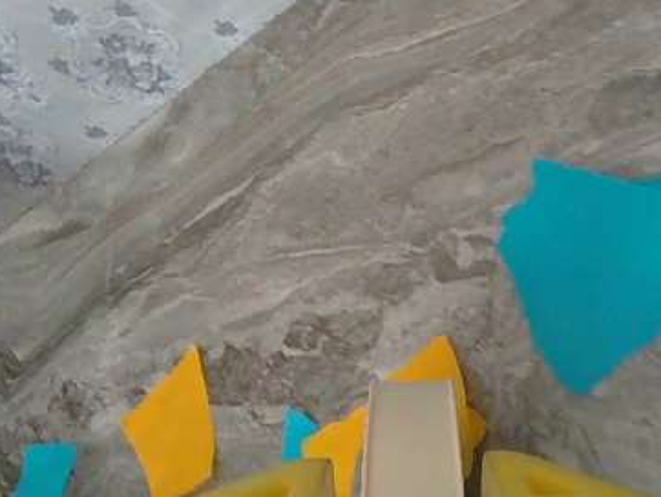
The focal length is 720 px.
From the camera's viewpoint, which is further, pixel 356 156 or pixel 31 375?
pixel 31 375

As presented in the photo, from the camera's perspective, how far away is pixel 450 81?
0.988ft

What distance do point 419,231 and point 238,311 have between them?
98 millimetres

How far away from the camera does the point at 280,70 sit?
389 millimetres

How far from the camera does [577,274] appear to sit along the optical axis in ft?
0.73

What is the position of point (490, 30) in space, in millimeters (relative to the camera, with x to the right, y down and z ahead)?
(69, -94, 298)

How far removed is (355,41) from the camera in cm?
35.7

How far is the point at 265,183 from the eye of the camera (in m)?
0.36

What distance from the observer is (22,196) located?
509mm

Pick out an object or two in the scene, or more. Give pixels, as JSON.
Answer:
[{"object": "brush handle", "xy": [415, 461]}]

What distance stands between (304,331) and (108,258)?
0.17 m

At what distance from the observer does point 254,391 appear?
0.988 ft

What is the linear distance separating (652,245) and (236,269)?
7.67 inches

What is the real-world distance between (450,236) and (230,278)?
4.73 inches

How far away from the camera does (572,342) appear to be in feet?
0.71

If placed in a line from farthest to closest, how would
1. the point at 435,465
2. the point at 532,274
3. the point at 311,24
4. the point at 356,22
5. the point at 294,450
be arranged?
the point at 311,24 → the point at 356,22 → the point at 294,450 → the point at 532,274 → the point at 435,465

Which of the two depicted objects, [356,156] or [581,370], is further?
[356,156]

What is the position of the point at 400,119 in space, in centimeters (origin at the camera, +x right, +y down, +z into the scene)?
(3.1, -5.7, 31.1)
